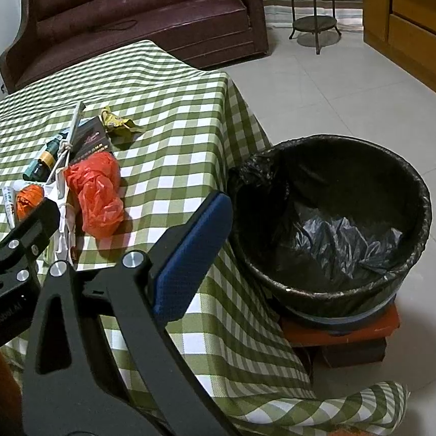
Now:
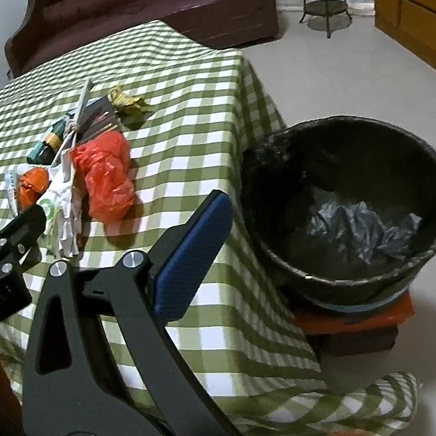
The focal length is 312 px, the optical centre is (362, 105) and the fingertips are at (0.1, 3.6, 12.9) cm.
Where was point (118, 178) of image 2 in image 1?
[109, 196]
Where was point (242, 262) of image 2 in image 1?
[224, 275]
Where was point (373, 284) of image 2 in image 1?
[351, 297]
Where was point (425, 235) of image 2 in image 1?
[404, 250]
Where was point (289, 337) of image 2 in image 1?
[274, 347]
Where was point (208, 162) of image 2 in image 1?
[192, 181]
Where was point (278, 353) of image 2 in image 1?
[261, 362]
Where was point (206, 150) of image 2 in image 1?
[190, 170]
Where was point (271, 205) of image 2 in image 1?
[256, 221]
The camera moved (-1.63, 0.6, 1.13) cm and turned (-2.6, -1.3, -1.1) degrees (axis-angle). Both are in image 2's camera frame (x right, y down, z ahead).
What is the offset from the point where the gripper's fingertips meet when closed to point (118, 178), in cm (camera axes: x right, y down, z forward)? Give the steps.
Match in image 1: (109, 196)
Lens distortion: too large to triangulate
Depth ≈ 16.1 cm
Right of the camera ≈ -16.8 cm
Down from the camera ≈ 5.0 cm
Offset = (right, down, depth) − fingertips = (-16.8, 5.0, 16.1) − (0.1, 3.6, 12.9) = (-16.9, 1.4, 3.2) cm
If I closed now, would that point be between the fingertips? no
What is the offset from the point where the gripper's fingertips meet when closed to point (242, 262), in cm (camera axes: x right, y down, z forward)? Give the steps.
Match in image 1: (224, 275)
Lens distortion: too large to triangulate
Depth ≈ 18.7 cm
Right of the camera ≈ -8.4 cm
Down from the camera ≈ 11.0 cm
Offset = (right, down, depth) − fingertips = (-8.4, 11.0, 18.7) − (0.1, 3.6, 12.9) = (-8.5, 7.4, 5.8) cm
If I closed now, would that point be between the fingertips? no
